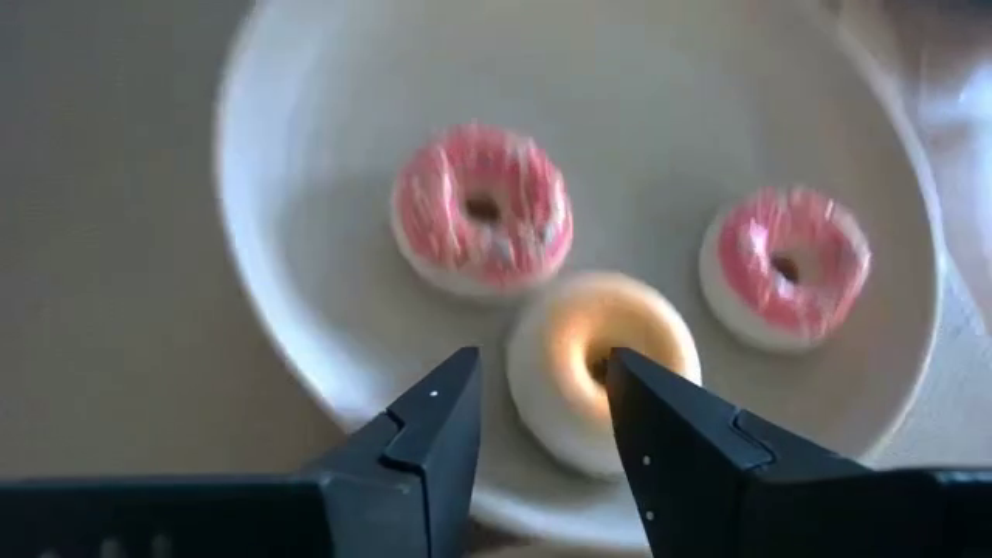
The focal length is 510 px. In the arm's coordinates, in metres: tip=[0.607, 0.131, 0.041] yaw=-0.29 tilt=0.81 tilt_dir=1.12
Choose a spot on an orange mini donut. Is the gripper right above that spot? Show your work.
Orange mini donut: pixel (600, 315)
Where the gripper would land: (535, 384)
Error right in the picture ≈ 0.017 m
Error up in the picture ≈ 0.018 m
Picture right, in the arm's axes = (cos(yaw), sin(yaw)) = (cos(-0.29), sin(-0.29)) = (0.958, -0.286)
Picture up, in the arm's axes = (-sin(yaw), cos(yaw)) = (0.286, 0.958)
Move = error right × picture right + error up × picture up = 0.017 × (0.958, -0.286) + 0.018 × (0.286, 0.958) = (0.021, 0.012) m
Goal = tip + move = (0.607, 0.131) + (0.021, 0.012) = (0.628, 0.143) m
Length of the move = √(0.021² + 0.012²) = 0.024 m
Lined up (within 0.02 m)? 0.024 ≥ 0.02, so no
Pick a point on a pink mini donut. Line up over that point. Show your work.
Pink mini donut: pixel (481, 196)
Where the gripper would land: (535, 384)
Error right in the picture ≈ -0.015 m
Error up in the picture ≈ 0.050 m
Picture right, in the arm's axes = (cos(yaw), sin(yaw)) = (cos(-0.29), sin(-0.29)) = (0.958, -0.286)
Picture up, in the arm's axes = (-sin(yaw), cos(yaw)) = (0.286, 0.958)
Move = error right × picture right + error up × picture up = -0.015 × (0.958, -0.286) + 0.050 × (0.286, 0.958) = (0.000, 0.052) m
Goal = tip + move = (0.607, 0.131) + (0.000, 0.052) = (0.607, 0.183) m
Length of the move = √(0.000² + 0.052²) = 0.052 m
Lined up before the move (within 0.02 m)? 0.052 ≥ 0.02, so no
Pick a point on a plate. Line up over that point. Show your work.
Plate: pixel (690, 101)
Where the gripper would land: (535, 384)
Error right in the picture ≈ 0.060 m
Error up in the picture ≈ 0.106 m
Picture right, in the arm's axes = (cos(yaw), sin(yaw)) = (cos(-0.29), sin(-0.29)) = (0.958, -0.286)
Picture up, in the arm's axes = (-sin(yaw), cos(yaw)) = (0.286, 0.958)
Move = error right × picture right + error up × picture up = 0.060 × (0.958, -0.286) + 0.106 × (0.286, 0.958) = (0.088, 0.084) m
Goal = tip + move = (0.607, 0.131) + (0.088, 0.084) = (0.695, 0.215) m
Length of the move = √(0.088² + 0.084²) = 0.122 m
Lined up before the move (within 0.02 m)? 0.122 ≥ 0.02, so no
